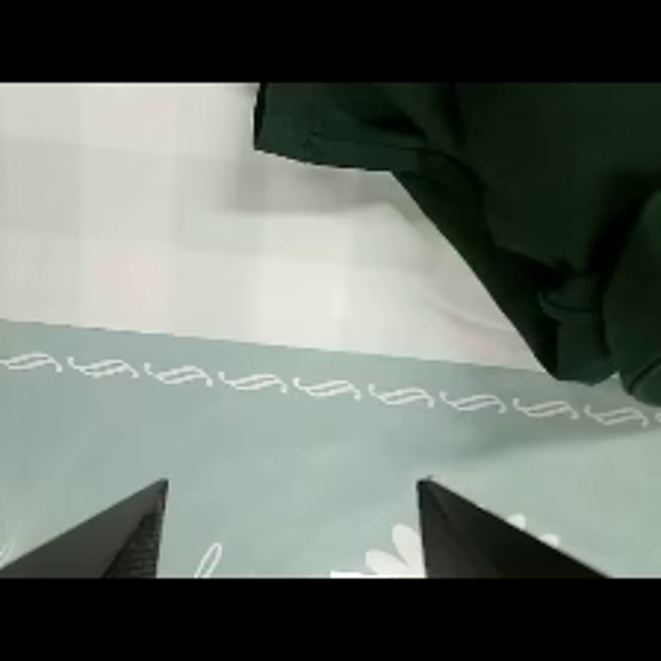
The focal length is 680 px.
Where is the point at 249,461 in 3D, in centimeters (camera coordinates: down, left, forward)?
(4.9, 2.0, 35.3)

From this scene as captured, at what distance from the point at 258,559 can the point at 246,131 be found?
0.221m

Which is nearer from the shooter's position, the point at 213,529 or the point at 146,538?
the point at 146,538

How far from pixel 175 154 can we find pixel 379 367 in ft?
0.460

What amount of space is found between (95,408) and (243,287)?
0.319 feet

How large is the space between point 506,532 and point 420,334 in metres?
0.189

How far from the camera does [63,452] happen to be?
1.137 feet

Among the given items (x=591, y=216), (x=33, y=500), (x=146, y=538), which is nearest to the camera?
(x=146, y=538)

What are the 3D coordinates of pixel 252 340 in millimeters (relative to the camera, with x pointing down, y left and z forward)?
(-13, 17, 333)

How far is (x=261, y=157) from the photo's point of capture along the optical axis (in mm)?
305

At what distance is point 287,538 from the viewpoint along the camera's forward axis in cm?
36.7

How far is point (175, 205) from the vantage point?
0.310m

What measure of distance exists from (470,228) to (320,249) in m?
0.069

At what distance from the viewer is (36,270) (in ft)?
1.039

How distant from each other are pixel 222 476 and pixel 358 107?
0.629ft

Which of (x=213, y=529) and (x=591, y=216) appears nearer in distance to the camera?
(x=591, y=216)

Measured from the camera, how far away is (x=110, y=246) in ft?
1.032

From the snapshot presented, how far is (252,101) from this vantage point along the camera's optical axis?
29.6 centimetres

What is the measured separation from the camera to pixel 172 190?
307mm

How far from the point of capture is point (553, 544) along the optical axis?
1.238ft

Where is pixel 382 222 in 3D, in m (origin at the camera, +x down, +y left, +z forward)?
(-0.068, -0.044, 0.316)

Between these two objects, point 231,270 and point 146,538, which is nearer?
point 146,538

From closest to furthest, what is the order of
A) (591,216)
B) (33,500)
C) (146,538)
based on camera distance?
(146,538)
(591,216)
(33,500)
